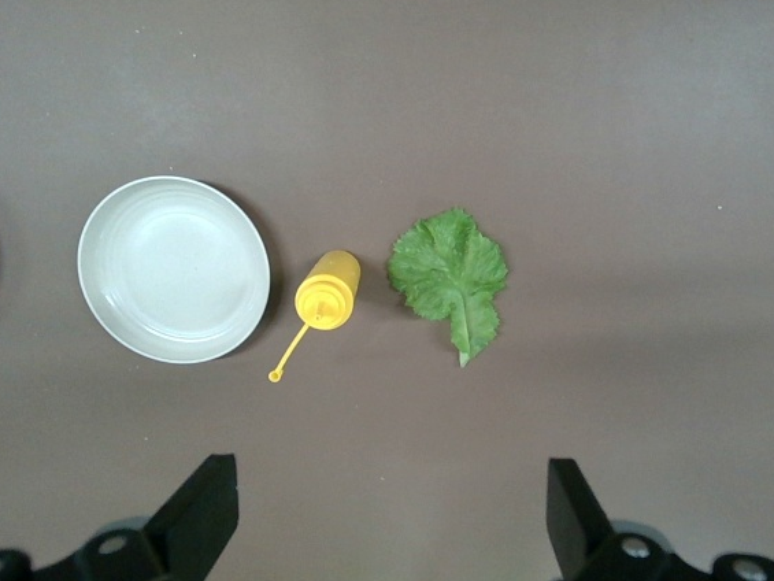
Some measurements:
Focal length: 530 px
Input: Is the leaf's pixel column index in the image lower than the yellow squeeze bottle at (326, 292)'s?
Output: No
Input: If a scanner swept across the photo starting from its left edge, which would it reach first, the leaf or the yellow squeeze bottle at (326, 292)?
Output: The yellow squeeze bottle
